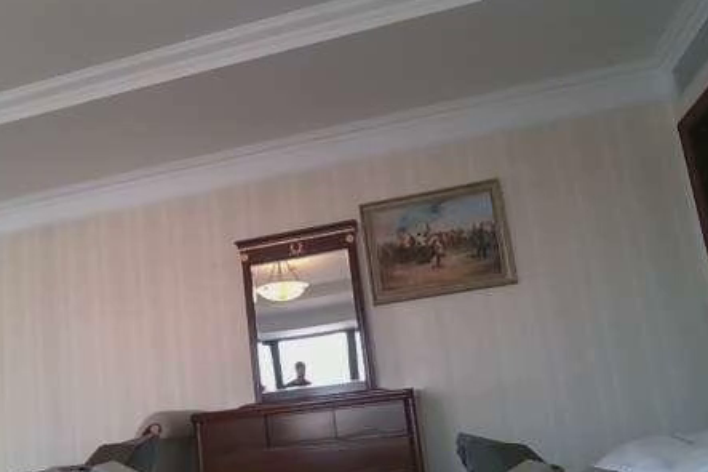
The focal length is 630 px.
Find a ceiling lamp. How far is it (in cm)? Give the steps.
Position in the image: (282, 288)
Opposite edges: (268, 299), (295, 272)
Size in the image = sqrt((295 - 268)**2 + (299 - 272)**2) = 38 px
Physical size ~ 22.1 cm
Distance = focal length * physical size / size in the image = 630 * 22.1 / 38 = 366.4 cm
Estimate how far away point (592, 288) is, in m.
3.218
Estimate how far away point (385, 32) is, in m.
2.794
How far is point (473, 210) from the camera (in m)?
3.432
